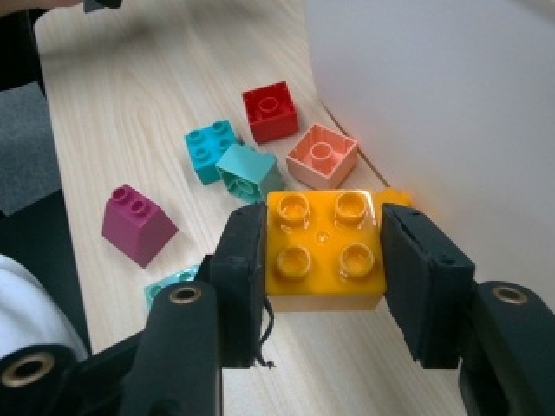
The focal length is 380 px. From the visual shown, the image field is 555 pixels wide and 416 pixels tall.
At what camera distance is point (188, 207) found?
0.806 feet

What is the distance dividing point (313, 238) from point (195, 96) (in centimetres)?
23.0

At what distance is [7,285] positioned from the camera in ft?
0.902

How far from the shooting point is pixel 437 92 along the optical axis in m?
0.129

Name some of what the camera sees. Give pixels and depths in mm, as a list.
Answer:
- four-stud orange block (323, 250): 101 mm

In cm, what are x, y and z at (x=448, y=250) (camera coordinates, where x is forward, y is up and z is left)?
(7.5, -0.9, -3.5)

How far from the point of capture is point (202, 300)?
6.7 centimetres

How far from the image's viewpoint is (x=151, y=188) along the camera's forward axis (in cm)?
25.8

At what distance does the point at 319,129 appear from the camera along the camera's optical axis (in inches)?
9.13

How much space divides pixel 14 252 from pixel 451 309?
1.178ft

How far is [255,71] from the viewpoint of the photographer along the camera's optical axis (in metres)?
0.303

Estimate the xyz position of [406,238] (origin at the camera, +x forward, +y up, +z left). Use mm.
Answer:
(82, -7, -29)

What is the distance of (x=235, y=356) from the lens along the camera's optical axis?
75 millimetres

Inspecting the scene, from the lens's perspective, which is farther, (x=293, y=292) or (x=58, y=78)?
(x=58, y=78)

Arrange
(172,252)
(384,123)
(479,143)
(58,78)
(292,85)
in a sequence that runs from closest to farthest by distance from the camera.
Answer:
(479,143)
(384,123)
(172,252)
(292,85)
(58,78)

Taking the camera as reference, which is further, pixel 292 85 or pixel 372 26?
pixel 292 85

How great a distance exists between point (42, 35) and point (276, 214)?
1.305 ft

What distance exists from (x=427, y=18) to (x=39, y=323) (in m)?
0.284
